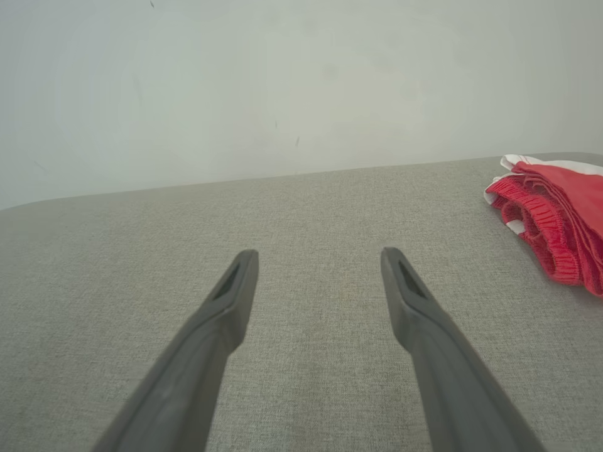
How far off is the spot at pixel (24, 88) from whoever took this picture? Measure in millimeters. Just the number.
629

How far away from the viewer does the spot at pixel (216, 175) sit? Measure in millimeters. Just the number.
654

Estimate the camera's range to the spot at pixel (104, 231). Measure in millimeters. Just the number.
392

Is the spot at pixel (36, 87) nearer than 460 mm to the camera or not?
nope

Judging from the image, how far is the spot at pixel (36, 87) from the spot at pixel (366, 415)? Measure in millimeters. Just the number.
798

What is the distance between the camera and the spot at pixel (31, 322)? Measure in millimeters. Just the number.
275

